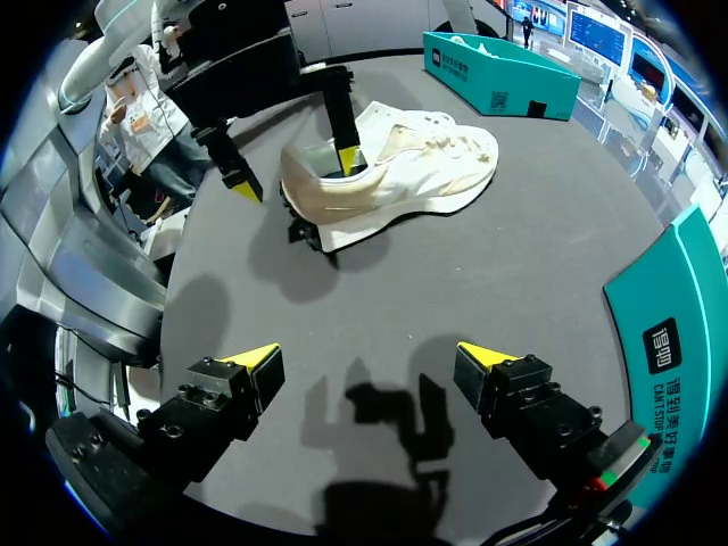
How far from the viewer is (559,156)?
319mm

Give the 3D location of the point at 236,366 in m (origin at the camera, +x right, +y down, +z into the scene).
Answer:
(-0.047, 0.037, 0.070)

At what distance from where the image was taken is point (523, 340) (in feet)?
0.642

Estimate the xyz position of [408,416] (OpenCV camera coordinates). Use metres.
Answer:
(0.036, 0.138, 0.181)

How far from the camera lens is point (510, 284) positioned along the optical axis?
0.744 ft

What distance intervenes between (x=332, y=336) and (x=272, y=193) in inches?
9.58

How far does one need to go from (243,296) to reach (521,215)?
366mm

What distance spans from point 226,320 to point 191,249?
0.541 ft

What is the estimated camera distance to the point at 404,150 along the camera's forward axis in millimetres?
213

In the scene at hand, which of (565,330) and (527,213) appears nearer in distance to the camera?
(565,330)

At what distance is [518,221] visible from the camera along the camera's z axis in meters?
0.264

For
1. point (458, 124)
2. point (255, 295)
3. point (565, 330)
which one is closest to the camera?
point (565, 330)

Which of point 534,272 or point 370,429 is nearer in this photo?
point 370,429

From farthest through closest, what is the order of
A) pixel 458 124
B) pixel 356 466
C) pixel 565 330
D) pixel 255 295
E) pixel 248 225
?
pixel 458 124 → pixel 248 225 → pixel 255 295 → pixel 565 330 → pixel 356 466

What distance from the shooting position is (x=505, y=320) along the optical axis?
8.27 inches

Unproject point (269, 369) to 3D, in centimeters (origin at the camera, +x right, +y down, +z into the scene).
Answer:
(-4.2, 4.6, 8.9)

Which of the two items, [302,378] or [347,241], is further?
[347,241]

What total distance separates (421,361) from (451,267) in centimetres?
10.2

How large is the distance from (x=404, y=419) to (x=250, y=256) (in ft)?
0.863

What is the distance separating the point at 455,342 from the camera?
0.209 m

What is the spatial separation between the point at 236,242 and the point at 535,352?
0.395m

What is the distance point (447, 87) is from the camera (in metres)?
0.489

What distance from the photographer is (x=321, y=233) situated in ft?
0.882
